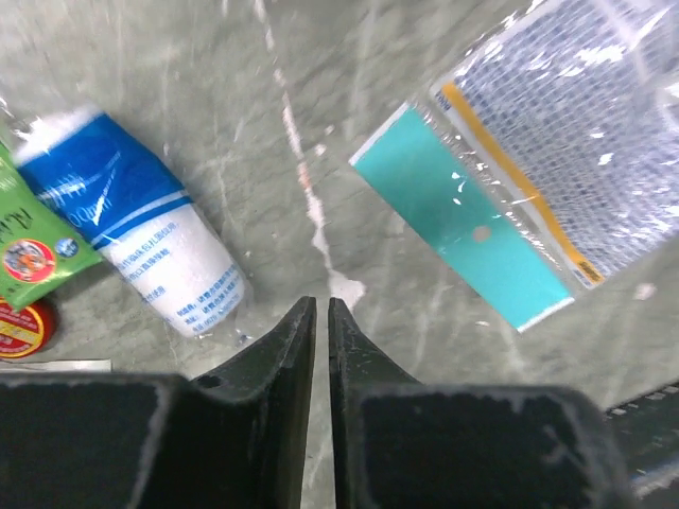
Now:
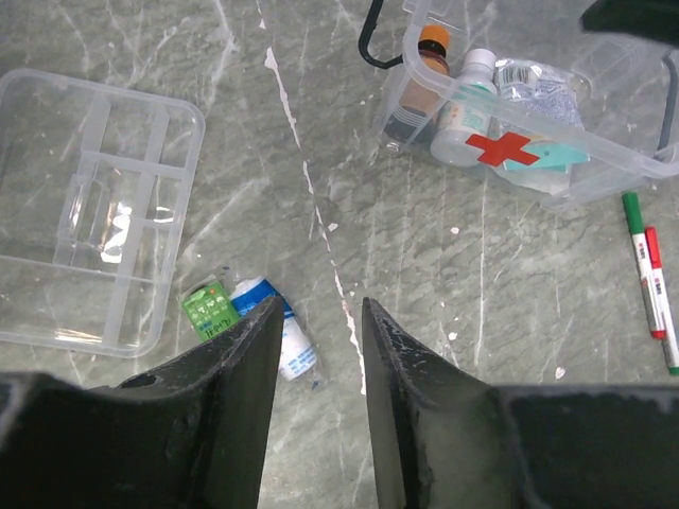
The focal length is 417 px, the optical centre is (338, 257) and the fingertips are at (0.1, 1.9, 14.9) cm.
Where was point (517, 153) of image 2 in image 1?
out of view
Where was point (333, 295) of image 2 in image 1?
[280, 151]
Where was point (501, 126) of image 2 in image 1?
out of view
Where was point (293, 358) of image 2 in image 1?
[187, 303]
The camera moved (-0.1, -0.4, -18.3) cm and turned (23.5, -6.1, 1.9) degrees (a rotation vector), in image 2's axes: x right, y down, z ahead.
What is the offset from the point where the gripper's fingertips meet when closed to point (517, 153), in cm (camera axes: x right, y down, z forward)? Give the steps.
Same point in image 1: out of view, so can't triangulate
Depth by eye: about 32.4 cm
Right of the camera: about 14.0 cm
Down from the camera: about -8.2 cm
From the fingertips = (right, down, depth) - fingertips = (14.0, -8.2, 32.4) - (0.1, 1.9, 14.9) = (13.9, -10.1, 17.5) cm
Would the fingertips close on that exact spot? no
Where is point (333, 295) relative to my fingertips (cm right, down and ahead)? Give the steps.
Same point in image 1: (280, 151)
Lens distortion: small
Without the rotation = (280, 151) rotated by (-23.5, 6.1, -1.9) degrees = (325, 326)
Parallax in y = 326 - 295 = 31 px
Pixels from centre = 326 - 257 = 69 px
Depth = (focal length * move down - pixels from centre * move ahead) / parallax = (417 * (-0.4) - 69 * (-18.3)) / 31 = (-166.8 - (-1262.7)) / 31 = 1095.9 / 31 = 35.4 cm
Right of the camera = (x - centre x) * depth / focal length = (333 - 338) * 35.4 / 417 = -0.4 cm
Down from the camera = (y - centre y) * depth / focal length = (295 - 257) * 35.4 / 417 = 3.2 cm
From the fingertips = (right, down, depth) - fingertips = (-0.4, 3.2, 35.4) - (0.1, 1.9, 14.9) = (-0.5, 1.3, 20.5) cm
Would the fingertips close on that exact spot? no
